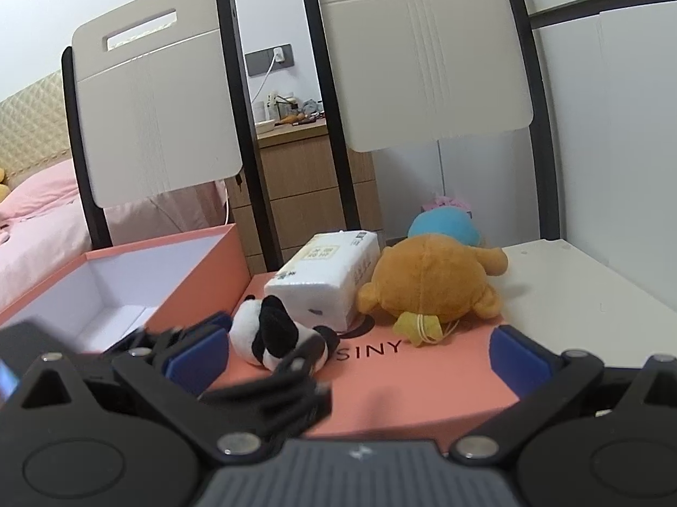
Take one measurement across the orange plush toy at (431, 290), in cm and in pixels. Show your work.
Actual size ≈ 12.9 cm
Edge pixels: (372, 276), (501, 307)
Apparent size = sqrt((501 - 372)^2 + (307 - 276)^2) = 133 px
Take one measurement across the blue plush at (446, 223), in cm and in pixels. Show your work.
Actual size ≈ 7.6 cm
Edge pixels: (414, 219), (476, 228)
Apparent size = sqrt((476 - 414)^2 + (228 - 219)^2) = 63 px
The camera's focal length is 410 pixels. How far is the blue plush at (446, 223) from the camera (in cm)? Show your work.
Distance = focal length * actual size / apparent size = 410 * 7.6 / 63 = 49.5 cm
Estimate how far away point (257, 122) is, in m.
1.375
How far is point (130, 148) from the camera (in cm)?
58.5
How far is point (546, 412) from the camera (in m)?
0.063
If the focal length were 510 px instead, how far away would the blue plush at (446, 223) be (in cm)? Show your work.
Distance = focal length * actual size / apparent size = 510 * 7.6 / 63 = 61.5 cm
